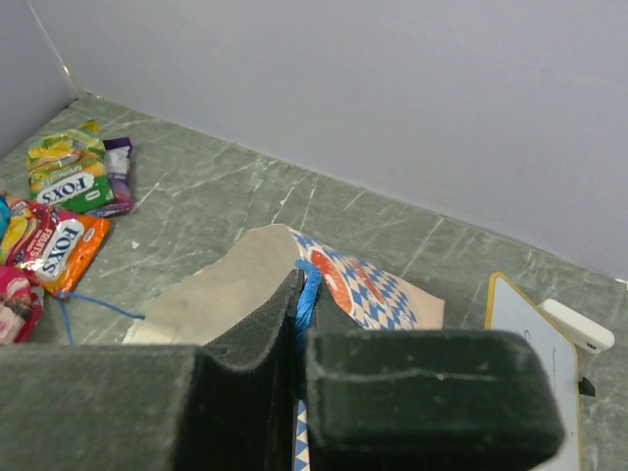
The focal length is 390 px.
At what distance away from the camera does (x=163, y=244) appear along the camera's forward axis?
0.620 meters

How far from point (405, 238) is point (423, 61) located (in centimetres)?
28.8

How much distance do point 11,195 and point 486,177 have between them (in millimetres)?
747

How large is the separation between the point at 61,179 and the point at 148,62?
253 millimetres

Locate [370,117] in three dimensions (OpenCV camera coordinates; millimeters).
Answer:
(76, -179, 598)

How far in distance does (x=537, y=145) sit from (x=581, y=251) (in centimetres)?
24.2

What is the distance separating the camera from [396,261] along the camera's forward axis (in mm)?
639

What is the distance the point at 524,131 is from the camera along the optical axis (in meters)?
0.519

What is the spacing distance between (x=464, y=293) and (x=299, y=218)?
0.299 m

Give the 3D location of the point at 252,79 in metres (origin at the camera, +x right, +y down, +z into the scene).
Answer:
(-0.112, -0.249, 0.626)

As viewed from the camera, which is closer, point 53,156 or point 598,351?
point 598,351

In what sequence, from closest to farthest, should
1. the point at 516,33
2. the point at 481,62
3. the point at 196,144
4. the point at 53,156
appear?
the point at 516,33 < the point at 481,62 < the point at 53,156 < the point at 196,144

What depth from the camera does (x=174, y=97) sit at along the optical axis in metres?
0.728

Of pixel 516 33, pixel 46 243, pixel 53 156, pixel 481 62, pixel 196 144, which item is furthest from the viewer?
pixel 196 144

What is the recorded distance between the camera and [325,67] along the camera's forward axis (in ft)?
1.829

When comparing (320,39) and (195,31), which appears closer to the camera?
(320,39)

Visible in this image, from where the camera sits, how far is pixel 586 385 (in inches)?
20.45

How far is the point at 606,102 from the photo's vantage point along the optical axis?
0.448 m

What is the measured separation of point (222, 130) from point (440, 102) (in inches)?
16.47

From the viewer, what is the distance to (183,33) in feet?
1.983

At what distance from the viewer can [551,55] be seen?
1.417 feet

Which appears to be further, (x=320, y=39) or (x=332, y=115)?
(x=332, y=115)

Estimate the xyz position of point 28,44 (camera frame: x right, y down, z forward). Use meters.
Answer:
(-0.540, -0.347, 0.705)
